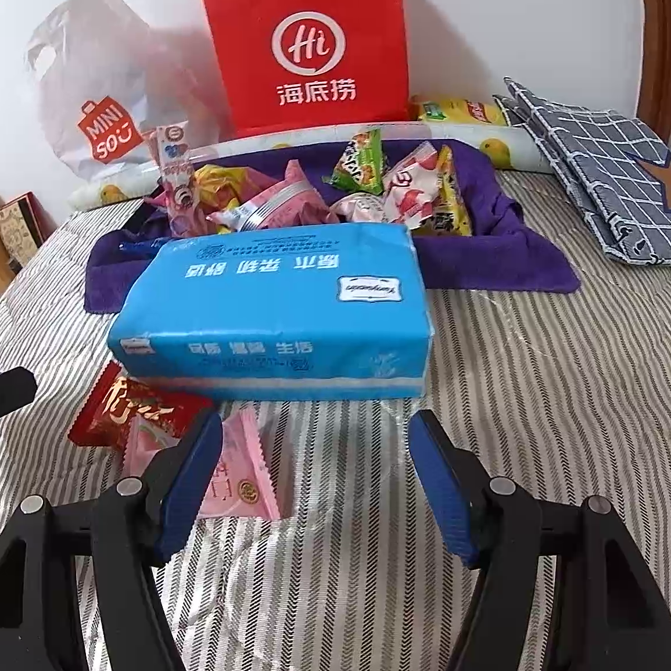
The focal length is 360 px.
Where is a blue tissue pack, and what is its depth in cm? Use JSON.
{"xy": [316, 312], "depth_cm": 14.9}
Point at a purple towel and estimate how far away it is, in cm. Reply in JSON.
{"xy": [503, 254], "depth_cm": 20.5}
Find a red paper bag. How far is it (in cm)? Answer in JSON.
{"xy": [309, 34], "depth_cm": 31.0}
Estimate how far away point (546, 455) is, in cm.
14.0
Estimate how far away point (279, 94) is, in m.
0.38
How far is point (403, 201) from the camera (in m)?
0.22
